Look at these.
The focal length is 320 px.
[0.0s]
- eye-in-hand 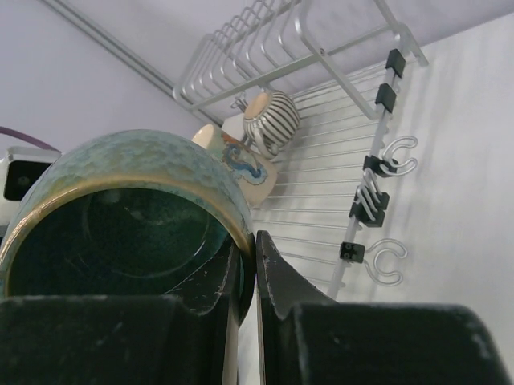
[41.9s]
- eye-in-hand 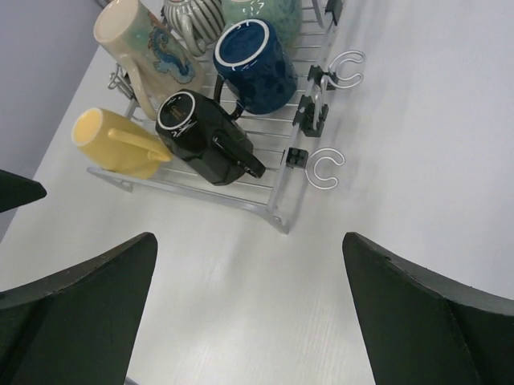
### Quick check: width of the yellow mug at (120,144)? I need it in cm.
7.7 cm.

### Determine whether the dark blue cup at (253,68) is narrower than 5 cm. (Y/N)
N.

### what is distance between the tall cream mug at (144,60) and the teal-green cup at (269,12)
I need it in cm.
17.2 cm.

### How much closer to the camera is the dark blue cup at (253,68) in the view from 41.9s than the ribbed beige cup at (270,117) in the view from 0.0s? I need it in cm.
17.9 cm.

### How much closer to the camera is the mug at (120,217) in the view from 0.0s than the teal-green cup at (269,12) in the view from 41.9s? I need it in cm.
22.4 cm.

